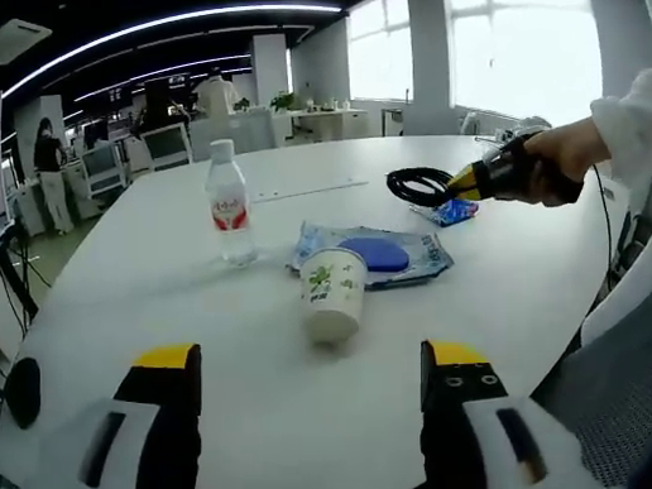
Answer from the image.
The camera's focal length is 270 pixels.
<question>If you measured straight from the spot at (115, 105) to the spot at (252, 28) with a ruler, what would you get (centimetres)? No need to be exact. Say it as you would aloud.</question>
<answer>three hundred forty-three centimetres</answer>
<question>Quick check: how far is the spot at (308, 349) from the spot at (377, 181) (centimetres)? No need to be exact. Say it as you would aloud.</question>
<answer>fifty-two centimetres</answer>
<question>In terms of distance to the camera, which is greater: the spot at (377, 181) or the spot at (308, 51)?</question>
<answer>the spot at (308, 51)</answer>
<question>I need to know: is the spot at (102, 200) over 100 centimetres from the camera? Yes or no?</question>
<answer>yes</answer>
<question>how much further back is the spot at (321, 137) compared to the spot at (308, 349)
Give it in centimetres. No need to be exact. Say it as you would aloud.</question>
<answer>three hundred sixty-one centimetres</answer>
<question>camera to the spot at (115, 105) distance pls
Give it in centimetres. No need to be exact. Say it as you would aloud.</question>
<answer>two hundred twenty-six centimetres</answer>
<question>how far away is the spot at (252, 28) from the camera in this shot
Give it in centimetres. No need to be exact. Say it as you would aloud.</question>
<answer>four hundred one centimetres</answer>
